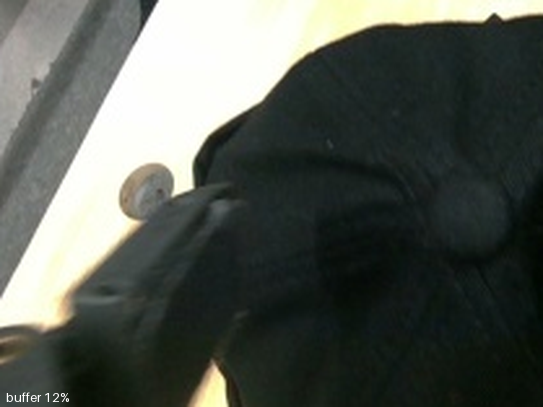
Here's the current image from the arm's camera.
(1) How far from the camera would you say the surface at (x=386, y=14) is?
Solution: 17.8 inches
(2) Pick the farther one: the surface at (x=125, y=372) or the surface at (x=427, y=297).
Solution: the surface at (x=427, y=297)
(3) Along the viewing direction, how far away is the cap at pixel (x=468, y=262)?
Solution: 4.4 inches
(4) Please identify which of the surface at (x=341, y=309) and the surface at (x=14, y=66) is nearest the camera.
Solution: the surface at (x=341, y=309)
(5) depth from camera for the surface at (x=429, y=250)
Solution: 4.6 inches
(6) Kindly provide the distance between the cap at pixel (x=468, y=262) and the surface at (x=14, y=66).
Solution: 64.2 inches
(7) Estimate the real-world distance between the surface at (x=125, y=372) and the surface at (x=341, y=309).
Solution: 2.7 inches
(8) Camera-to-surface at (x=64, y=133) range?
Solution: 57.4 inches
